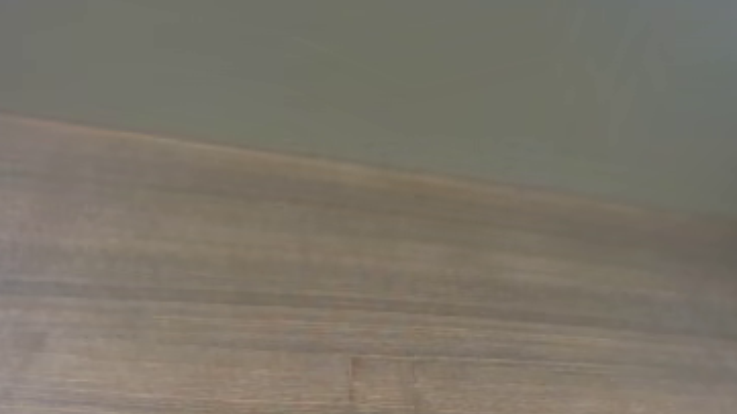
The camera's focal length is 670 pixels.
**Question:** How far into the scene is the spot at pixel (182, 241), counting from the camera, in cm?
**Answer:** 45.6

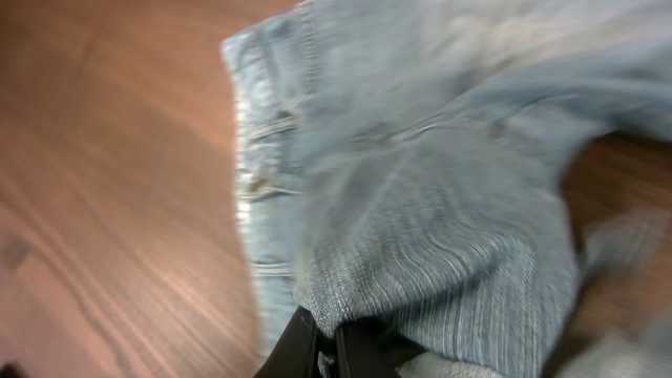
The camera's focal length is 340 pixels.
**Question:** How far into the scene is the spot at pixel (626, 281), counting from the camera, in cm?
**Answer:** 23.7

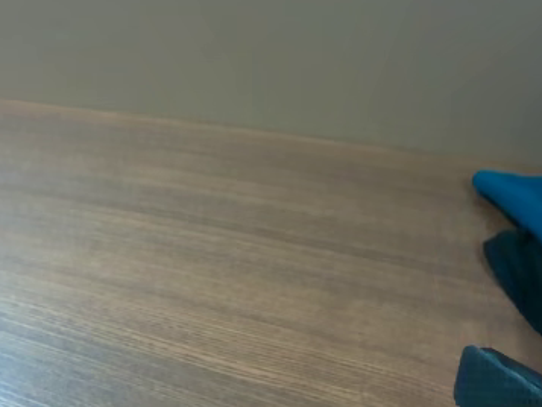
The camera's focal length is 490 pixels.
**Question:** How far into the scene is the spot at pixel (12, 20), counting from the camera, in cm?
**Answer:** 64.4

